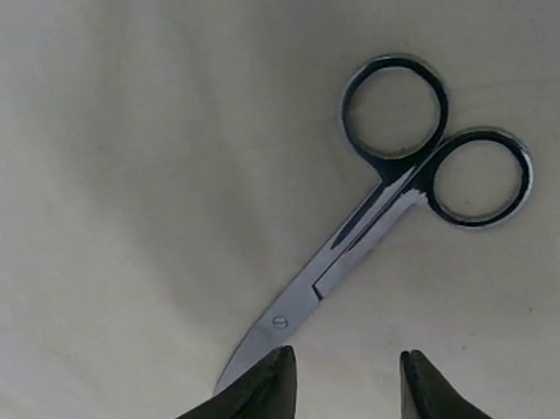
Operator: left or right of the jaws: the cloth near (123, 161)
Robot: left
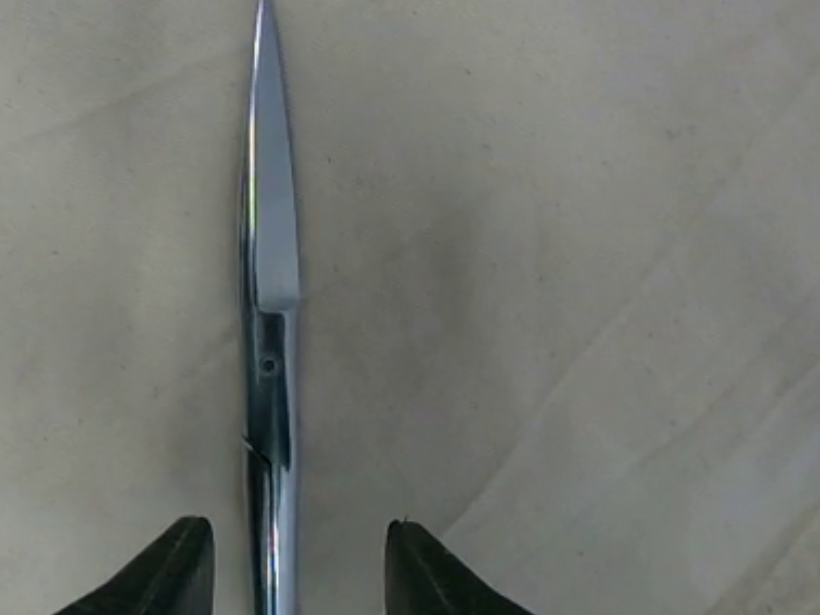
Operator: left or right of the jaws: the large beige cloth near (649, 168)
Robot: right
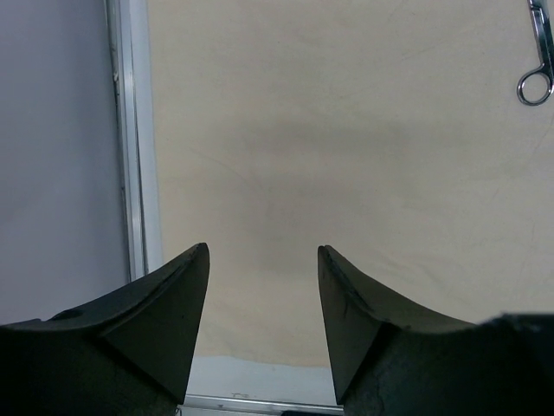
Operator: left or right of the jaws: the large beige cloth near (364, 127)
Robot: right
